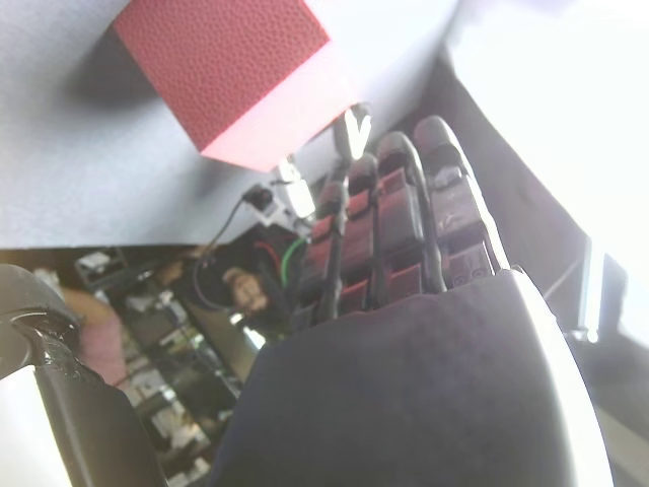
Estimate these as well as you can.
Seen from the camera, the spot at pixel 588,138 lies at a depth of 49.0 centimeters.
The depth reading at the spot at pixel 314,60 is 18.5 centimeters.
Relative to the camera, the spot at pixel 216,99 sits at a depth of 19.1 centimeters.
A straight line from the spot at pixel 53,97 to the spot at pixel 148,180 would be 16.5 centimeters long.
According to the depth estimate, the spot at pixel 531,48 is 47.7 centimeters from the camera.
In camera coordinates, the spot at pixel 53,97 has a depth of 21.8 centimeters.
